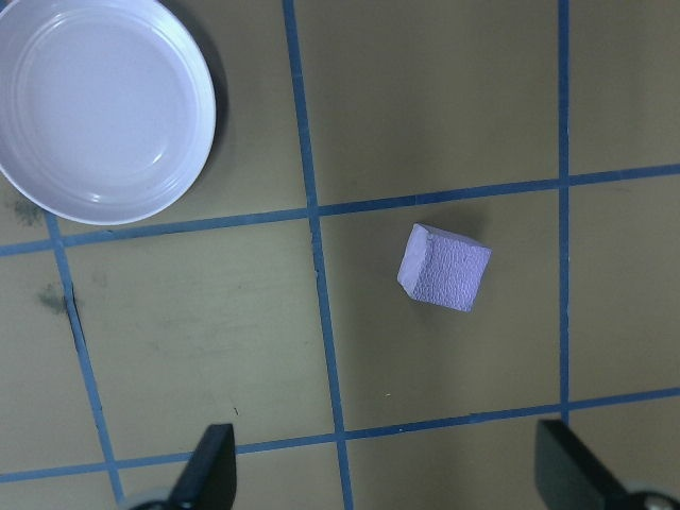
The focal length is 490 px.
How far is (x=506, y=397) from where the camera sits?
51.7cm

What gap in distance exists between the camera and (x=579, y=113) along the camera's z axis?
0.454 meters

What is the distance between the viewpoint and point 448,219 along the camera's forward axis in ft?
1.544

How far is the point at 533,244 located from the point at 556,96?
0.459 ft

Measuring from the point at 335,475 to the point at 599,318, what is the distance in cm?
32.2

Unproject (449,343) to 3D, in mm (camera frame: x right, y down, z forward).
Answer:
(106, 93, 500)

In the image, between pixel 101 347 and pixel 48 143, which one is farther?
pixel 101 347

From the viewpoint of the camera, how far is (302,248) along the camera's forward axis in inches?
18.52

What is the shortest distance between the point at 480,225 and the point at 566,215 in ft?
0.278

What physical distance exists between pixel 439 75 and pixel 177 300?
1.058 ft

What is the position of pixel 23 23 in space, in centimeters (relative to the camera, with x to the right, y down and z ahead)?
(-26.5, -18.8, 40.1)

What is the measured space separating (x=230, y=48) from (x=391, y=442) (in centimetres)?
41.9

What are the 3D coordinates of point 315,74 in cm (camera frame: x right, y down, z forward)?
(-2.7, -15.7, 43.6)

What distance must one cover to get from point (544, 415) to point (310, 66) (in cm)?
42.7

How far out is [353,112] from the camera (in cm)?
44.5

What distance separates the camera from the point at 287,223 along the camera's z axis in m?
0.465

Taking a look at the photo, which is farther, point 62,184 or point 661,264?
point 661,264

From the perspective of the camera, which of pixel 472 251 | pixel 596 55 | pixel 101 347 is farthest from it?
pixel 101 347

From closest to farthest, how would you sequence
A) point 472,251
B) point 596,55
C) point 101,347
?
point 472,251 < point 596,55 < point 101,347

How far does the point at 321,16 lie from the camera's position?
42.6cm

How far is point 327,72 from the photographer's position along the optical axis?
1.432 ft

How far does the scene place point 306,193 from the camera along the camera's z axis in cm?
45.9

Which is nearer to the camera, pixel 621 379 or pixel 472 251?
pixel 472 251
